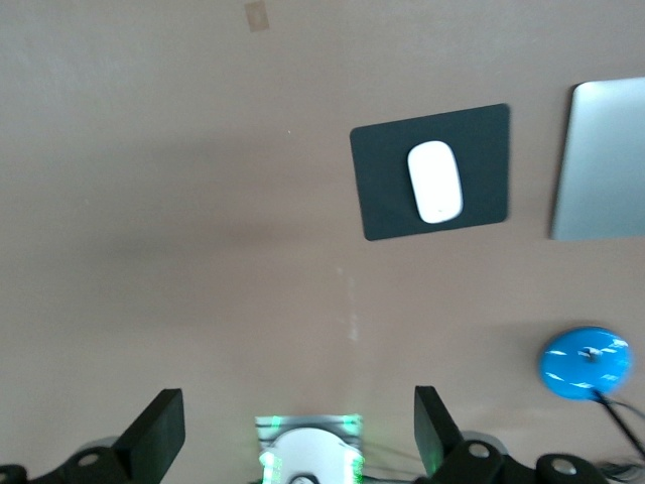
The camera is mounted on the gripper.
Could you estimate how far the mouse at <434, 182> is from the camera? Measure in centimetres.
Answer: I'd estimate 52.4 cm.
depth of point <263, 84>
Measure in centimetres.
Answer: 48.3 cm or so.
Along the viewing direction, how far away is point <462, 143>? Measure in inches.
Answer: Somewhere near 20.1 in.
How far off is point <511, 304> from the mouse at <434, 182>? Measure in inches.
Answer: It's about 9.6 in.
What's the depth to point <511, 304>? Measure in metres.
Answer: Maybe 0.609 m.
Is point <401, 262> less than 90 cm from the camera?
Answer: yes
